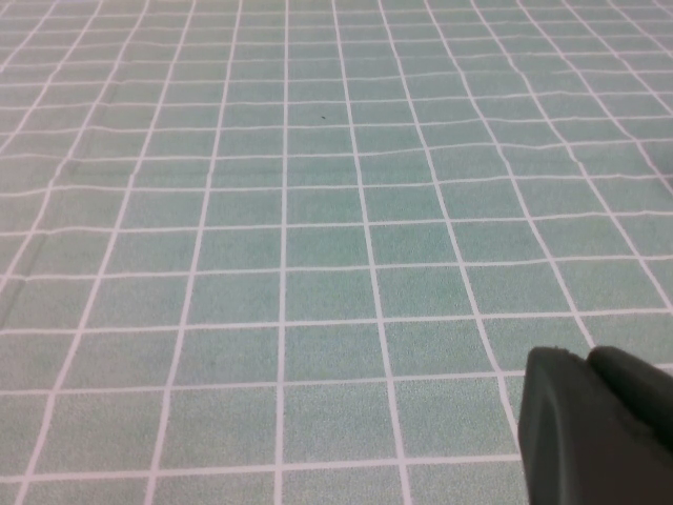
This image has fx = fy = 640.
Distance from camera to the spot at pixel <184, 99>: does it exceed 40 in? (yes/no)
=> No.
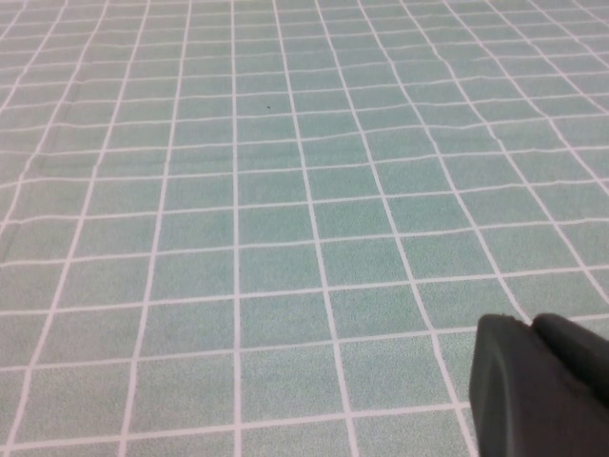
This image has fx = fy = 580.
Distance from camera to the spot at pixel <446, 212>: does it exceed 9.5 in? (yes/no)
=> Yes.
